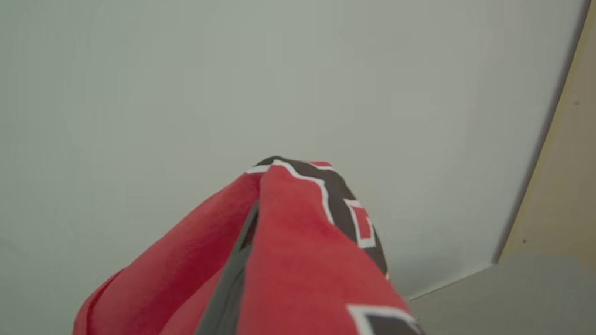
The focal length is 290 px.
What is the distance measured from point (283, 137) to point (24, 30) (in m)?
0.318

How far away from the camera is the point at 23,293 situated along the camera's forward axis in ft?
1.032

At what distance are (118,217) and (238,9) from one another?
11.68 inches

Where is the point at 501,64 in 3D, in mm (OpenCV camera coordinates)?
(412, -208, 607)

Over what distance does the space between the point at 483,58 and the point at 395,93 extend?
21.5cm

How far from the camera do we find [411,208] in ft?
2.213

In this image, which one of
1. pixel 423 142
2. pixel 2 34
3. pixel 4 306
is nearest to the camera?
pixel 2 34

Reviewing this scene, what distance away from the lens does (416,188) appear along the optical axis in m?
0.652

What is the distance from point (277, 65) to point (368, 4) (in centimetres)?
16.6

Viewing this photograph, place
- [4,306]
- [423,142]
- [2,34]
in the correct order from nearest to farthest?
1. [2,34]
2. [4,306]
3. [423,142]

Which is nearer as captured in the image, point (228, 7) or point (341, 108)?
point (228, 7)

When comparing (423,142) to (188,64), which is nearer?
(188,64)

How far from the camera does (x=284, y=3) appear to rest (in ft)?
1.196

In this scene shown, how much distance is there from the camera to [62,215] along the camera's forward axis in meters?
0.317

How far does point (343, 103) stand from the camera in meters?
0.482

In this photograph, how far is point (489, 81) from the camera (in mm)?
618

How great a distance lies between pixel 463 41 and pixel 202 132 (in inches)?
19.64

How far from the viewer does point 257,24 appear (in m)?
0.356

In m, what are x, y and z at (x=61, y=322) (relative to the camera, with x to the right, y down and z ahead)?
(-0.325, 0.212, 0.346)

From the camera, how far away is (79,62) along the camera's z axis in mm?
290

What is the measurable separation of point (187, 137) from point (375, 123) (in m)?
0.332

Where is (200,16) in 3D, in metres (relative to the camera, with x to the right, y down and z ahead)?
(-0.111, -0.172, 0.328)

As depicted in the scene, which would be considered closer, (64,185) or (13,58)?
(13,58)
